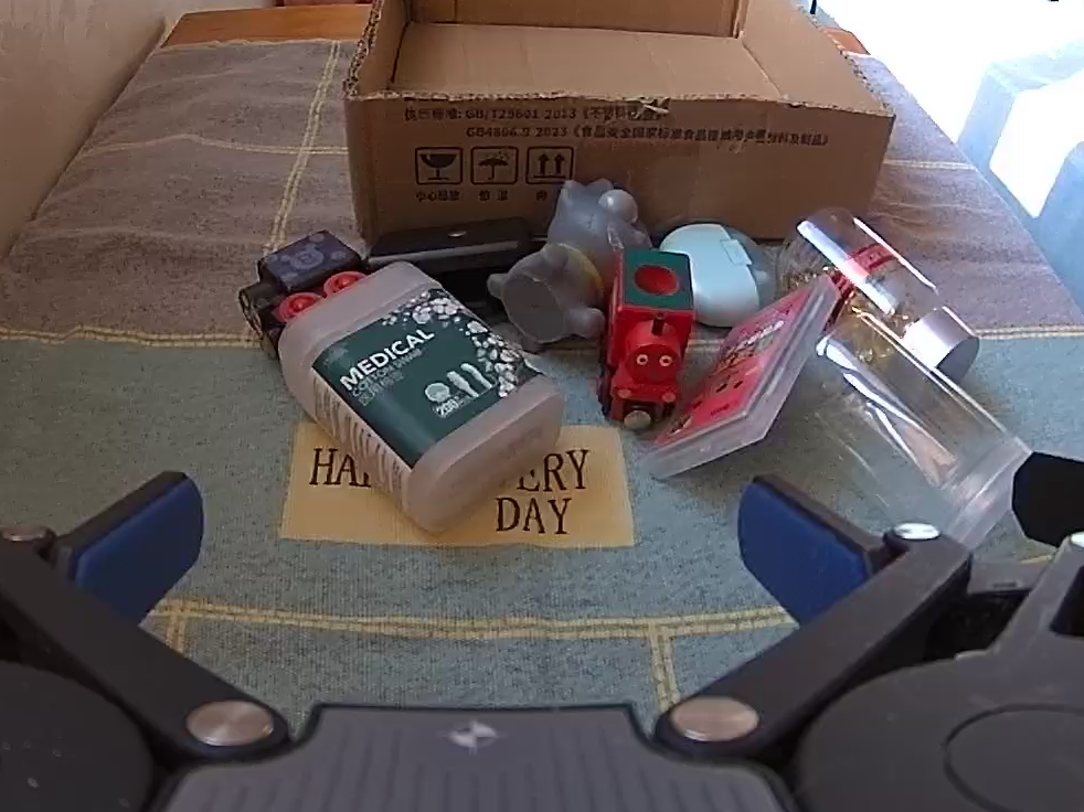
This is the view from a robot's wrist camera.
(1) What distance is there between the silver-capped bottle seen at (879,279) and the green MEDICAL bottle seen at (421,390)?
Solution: 19.1 cm
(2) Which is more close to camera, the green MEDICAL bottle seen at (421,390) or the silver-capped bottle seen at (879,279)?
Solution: the green MEDICAL bottle
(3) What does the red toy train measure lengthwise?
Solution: 6.7 cm
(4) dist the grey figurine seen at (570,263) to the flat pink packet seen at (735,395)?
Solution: 8.4 cm
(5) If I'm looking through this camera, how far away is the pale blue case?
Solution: 34.4 cm
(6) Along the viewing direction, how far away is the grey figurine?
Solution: 31.3 cm
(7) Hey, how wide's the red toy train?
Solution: 3.0 cm
